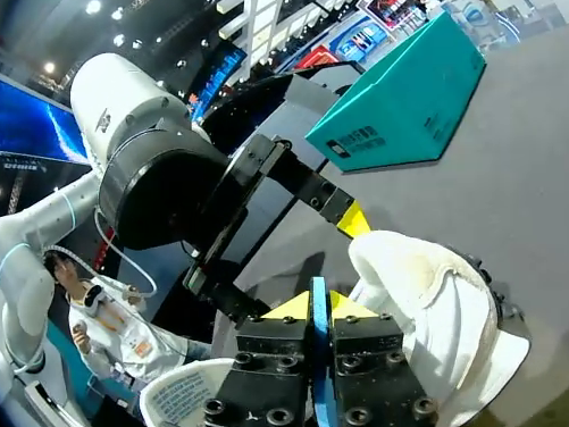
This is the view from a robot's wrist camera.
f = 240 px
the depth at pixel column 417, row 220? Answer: ~251 millimeters
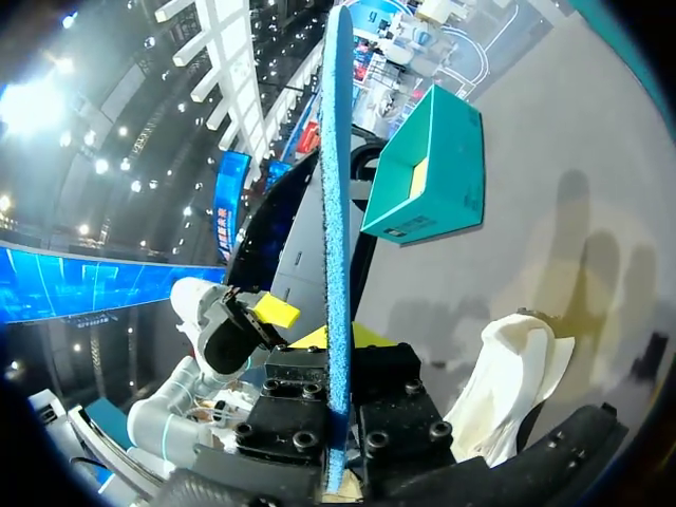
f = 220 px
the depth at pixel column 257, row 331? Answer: ~262 millimeters
